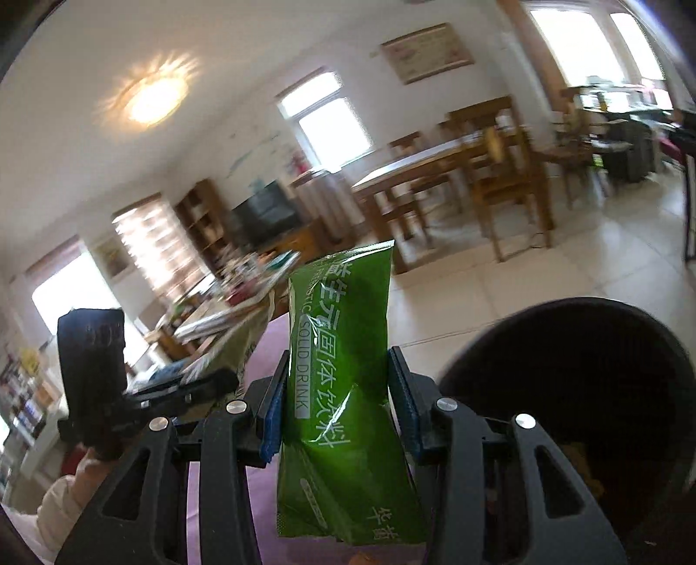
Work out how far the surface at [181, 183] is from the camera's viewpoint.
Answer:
The camera is 13.0 feet from the surface at [181, 183].
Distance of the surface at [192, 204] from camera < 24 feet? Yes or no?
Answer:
Yes.
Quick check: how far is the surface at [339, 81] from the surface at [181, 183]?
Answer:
Straight line: 10.7 feet.
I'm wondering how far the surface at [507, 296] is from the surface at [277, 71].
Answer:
Around 12.3 feet.
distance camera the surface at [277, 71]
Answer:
Its depth is about 8.7 feet.
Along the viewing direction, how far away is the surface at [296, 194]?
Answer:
Maybe 10.5 feet.
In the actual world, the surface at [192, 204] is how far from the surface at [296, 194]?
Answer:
6.5 feet
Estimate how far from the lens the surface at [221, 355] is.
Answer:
The surface at [221, 355] sits about 0.6 feet away.
